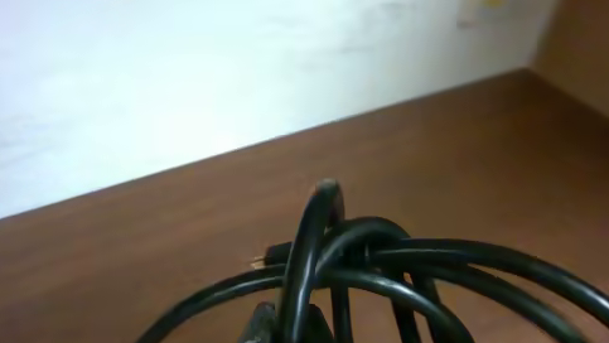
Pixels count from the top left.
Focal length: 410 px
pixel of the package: Not in the image
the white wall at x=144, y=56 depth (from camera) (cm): 51.1
